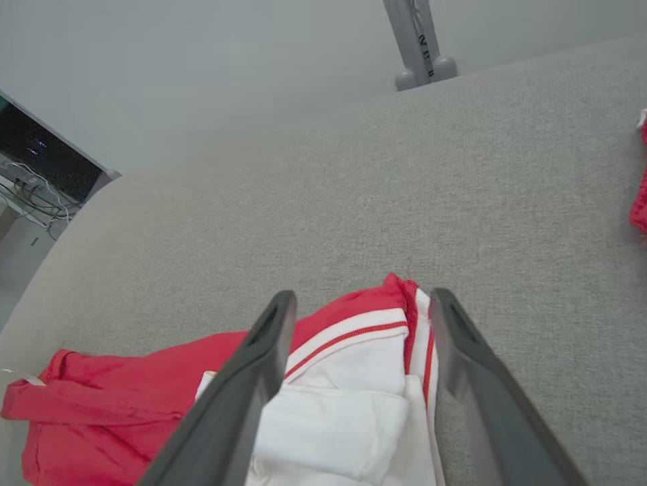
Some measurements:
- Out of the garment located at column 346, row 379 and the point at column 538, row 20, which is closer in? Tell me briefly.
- The garment located at column 346, row 379, it seems.
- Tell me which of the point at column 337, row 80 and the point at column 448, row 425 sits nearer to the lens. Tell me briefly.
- The point at column 448, row 425, I think.
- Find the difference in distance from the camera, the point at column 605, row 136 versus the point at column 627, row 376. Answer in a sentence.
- The point at column 605, row 136 is 6.7 cm farther back.
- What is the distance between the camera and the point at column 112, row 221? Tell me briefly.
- Roughly 52.5 cm.
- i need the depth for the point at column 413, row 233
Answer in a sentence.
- That's 24.0 cm.
